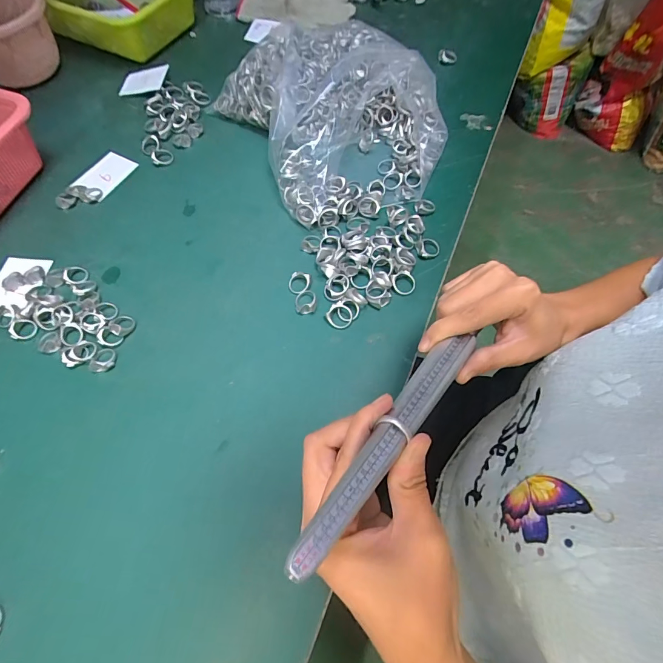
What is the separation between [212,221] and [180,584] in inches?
15.00

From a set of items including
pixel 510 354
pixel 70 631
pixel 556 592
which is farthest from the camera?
pixel 70 631

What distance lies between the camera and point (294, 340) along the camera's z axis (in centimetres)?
39.3

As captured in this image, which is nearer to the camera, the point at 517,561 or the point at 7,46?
the point at 517,561

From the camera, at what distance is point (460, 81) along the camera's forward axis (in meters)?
0.612

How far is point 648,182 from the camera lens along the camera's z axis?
148.7cm

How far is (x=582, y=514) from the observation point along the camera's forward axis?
7.46 inches

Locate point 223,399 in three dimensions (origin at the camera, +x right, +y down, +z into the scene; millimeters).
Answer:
(-103, 65, 370)

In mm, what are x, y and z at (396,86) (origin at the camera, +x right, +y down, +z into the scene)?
(86, -322, 504)

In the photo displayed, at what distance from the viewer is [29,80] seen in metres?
0.603

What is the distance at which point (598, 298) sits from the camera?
1.068 feet

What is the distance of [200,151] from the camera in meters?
0.537

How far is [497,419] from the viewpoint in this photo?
0.353 metres

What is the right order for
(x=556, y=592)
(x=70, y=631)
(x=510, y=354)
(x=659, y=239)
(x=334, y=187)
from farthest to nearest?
1. (x=659, y=239)
2. (x=334, y=187)
3. (x=70, y=631)
4. (x=510, y=354)
5. (x=556, y=592)

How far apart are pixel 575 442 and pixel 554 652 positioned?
0.100m

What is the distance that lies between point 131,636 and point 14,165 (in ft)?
1.774

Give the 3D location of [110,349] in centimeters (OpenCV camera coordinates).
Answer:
(-22.5, 1.8, 39.3)

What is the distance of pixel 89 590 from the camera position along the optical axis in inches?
11.92

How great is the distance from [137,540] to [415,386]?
27.1 centimetres

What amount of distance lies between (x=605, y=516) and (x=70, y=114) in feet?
2.557

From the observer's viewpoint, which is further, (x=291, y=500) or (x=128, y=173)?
(x=128, y=173)

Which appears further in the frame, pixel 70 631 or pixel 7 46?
pixel 7 46

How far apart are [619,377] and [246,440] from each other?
0.935 feet
